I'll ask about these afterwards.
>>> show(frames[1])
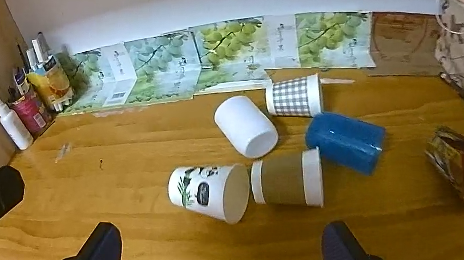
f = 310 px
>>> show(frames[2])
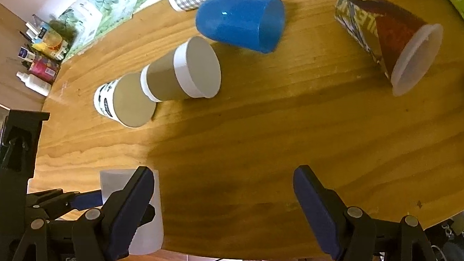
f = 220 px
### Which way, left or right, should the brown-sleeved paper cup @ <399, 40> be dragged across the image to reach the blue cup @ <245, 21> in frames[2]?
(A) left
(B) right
(A)

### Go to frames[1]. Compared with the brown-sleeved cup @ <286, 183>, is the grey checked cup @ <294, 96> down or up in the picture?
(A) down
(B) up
(B)

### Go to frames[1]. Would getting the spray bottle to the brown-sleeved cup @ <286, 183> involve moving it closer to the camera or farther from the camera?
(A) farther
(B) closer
(B)

